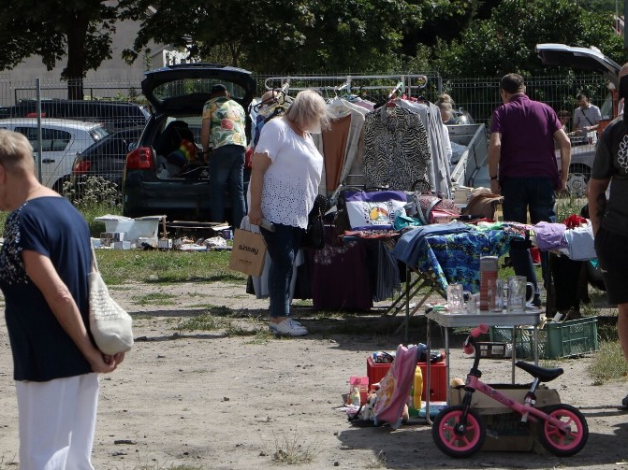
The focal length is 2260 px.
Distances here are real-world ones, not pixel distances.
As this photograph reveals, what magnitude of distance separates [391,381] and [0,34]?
4356cm

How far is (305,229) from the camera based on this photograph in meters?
18.0

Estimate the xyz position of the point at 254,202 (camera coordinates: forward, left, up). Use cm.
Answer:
(1743, 46, 25)

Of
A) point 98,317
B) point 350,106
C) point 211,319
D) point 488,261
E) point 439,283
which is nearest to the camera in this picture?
point 98,317

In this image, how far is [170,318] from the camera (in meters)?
20.1

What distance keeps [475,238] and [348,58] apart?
127ft

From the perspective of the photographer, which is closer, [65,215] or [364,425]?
[65,215]

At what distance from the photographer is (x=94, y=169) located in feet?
114

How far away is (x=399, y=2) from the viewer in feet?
183

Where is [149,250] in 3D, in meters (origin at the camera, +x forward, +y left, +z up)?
(28.94, 2.11, -0.20)

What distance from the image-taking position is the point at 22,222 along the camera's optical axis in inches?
318

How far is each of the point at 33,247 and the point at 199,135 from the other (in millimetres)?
24172

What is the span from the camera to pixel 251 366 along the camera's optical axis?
52.2ft

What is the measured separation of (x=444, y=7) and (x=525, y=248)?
44243 millimetres

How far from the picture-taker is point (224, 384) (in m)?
14.8

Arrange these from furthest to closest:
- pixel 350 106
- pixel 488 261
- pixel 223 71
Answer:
pixel 223 71
pixel 350 106
pixel 488 261

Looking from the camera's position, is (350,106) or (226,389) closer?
(226,389)

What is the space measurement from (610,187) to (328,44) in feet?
137

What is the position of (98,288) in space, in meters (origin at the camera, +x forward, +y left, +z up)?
(8.47, 0.81, -0.20)

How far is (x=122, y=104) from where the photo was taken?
131 ft

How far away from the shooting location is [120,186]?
35.3 m

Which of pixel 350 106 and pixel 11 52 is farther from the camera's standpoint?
pixel 11 52

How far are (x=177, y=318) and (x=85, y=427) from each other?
1151cm
